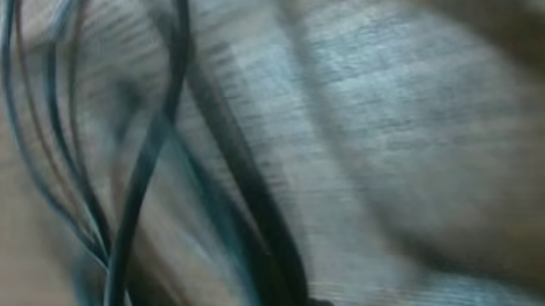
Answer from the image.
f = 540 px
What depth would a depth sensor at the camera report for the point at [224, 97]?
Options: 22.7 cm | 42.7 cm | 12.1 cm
12.1 cm
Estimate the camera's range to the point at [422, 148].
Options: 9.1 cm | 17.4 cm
9.1 cm
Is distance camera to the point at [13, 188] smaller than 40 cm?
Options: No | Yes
Yes
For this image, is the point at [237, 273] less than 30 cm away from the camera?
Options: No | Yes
Yes
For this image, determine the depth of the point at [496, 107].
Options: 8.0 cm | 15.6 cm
8.0 cm
